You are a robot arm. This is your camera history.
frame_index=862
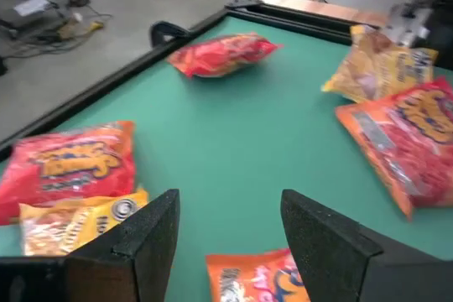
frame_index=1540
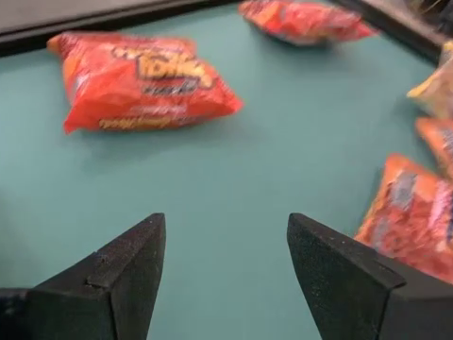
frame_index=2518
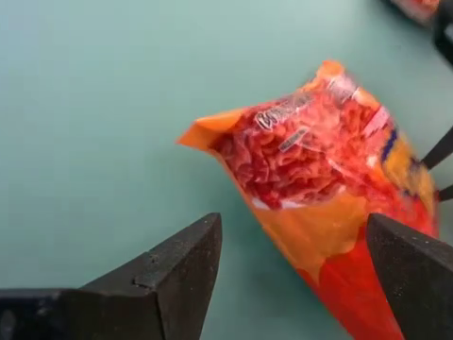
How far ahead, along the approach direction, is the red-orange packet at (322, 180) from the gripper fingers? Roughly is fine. around 12mm
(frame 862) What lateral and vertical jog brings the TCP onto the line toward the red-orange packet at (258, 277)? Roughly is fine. 27mm to the right, 93mm down
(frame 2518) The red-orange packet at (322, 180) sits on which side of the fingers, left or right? right
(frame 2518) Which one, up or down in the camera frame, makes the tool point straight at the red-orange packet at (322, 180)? up
